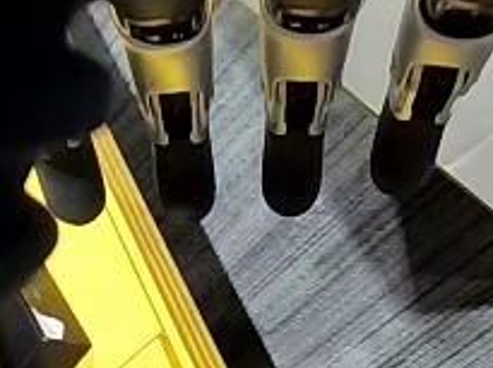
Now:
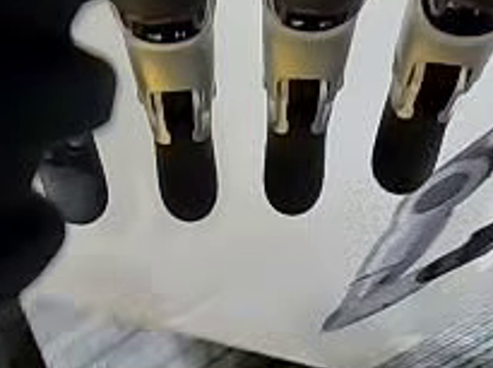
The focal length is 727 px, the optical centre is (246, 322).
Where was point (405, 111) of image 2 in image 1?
on the gripper
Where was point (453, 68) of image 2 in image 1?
on the gripper
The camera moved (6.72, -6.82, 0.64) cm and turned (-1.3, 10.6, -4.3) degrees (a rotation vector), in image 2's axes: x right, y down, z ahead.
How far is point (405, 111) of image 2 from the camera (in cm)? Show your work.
In image 1: it moves with the camera, so can't triangulate
Depth by eye ≈ 13.3 cm
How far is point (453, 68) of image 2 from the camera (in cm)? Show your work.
In image 1: it moves with the camera, so can't triangulate
Depth by eye ≈ 11.7 cm
